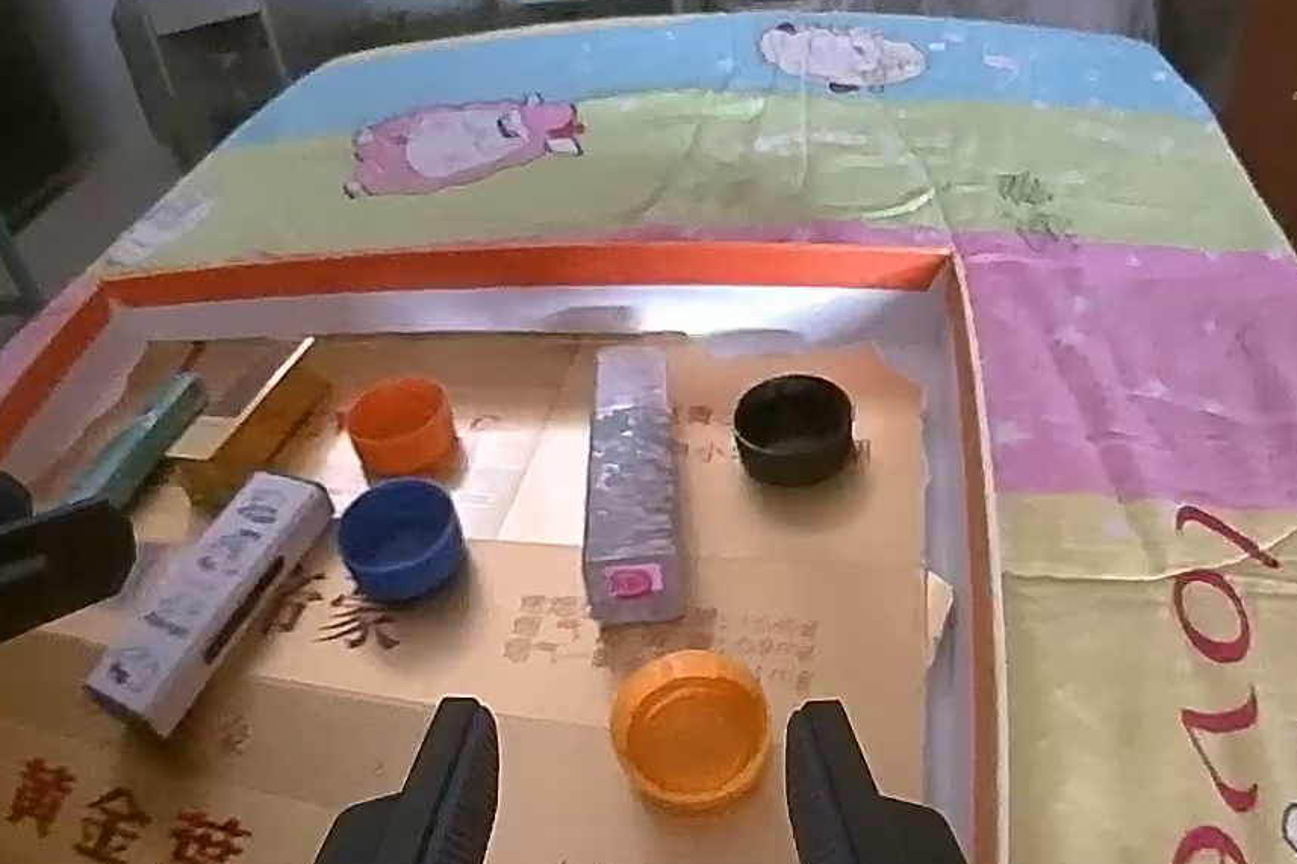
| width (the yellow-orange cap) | 3 centimetres |
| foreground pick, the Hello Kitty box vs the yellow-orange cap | The yellow-orange cap |
